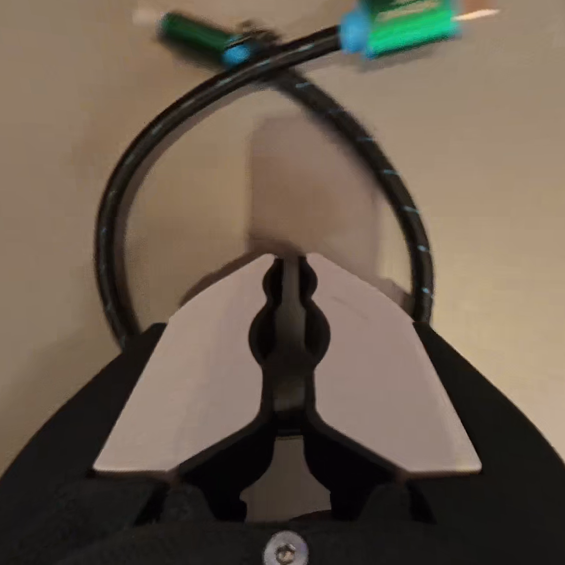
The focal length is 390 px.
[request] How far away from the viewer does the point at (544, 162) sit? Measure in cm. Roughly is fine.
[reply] approx. 13 cm
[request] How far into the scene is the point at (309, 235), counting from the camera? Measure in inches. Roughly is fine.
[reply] approx. 6 in
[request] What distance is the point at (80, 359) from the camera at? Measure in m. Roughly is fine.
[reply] approx. 0.17 m
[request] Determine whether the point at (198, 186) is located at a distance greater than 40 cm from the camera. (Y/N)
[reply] N
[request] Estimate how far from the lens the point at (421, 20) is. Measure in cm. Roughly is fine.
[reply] approx. 12 cm
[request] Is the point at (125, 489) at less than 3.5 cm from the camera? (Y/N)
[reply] N
